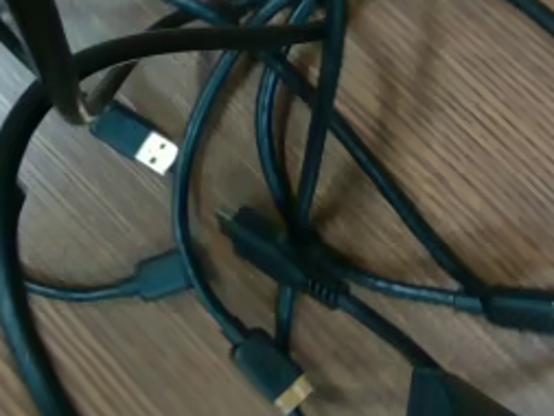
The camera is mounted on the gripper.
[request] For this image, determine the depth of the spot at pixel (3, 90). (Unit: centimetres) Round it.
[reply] 26 cm.
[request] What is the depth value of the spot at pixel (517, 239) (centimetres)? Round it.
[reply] 24 cm.
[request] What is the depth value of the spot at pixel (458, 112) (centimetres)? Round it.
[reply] 23 cm.
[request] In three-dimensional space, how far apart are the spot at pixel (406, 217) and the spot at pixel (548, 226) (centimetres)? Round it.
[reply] 4 cm.
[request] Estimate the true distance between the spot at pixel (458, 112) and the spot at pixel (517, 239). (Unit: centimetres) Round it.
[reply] 4 cm.
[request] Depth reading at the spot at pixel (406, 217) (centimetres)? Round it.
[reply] 24 cm.
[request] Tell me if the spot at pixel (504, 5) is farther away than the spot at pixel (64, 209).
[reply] Nope.
